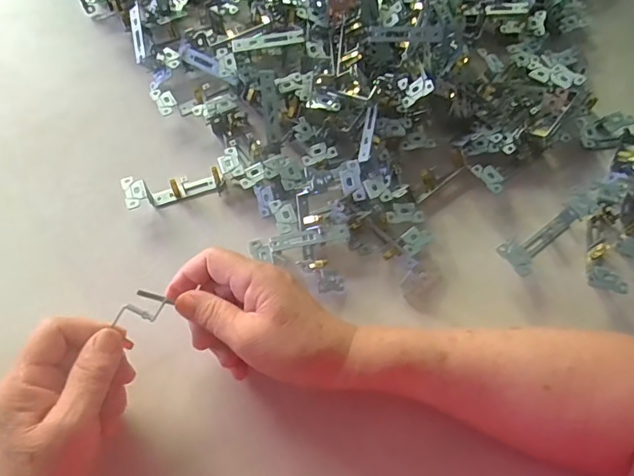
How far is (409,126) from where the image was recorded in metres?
0.46

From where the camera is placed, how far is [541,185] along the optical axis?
0.47 metres

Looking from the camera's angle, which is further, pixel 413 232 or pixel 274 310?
pixel 413 232

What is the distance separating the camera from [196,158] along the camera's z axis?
46.9 cm

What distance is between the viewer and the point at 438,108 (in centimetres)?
46.9

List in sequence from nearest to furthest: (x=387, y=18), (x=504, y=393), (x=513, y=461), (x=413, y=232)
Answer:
(x=504, y=393) < (x=513, y=461) < (x=413, y=232) < (x=387, y=18)

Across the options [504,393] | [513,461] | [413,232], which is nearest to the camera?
[504,393]

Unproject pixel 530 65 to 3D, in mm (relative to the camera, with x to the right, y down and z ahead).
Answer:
(216, -174, 490)

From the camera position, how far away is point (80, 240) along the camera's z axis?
43.1 centimetres

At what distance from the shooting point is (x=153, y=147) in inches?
18.47

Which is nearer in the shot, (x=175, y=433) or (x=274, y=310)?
(x=274, y=310)

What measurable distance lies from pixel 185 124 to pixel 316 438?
318 millimetres

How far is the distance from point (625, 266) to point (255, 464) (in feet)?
1.17

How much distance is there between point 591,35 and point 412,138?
0.27m

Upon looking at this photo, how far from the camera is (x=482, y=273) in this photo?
42.7cm

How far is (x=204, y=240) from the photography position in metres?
0.43

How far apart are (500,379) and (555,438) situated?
59 millimetres

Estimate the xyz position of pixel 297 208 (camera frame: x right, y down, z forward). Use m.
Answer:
(-0.017, -0.026, 0.422)

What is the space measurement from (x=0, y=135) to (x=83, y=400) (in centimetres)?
31.8

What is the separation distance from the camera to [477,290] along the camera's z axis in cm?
42.0

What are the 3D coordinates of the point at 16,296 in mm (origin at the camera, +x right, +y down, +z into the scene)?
(-250, 48, 405)

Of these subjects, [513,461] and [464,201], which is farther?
[464,201]

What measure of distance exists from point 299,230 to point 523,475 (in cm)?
25.2
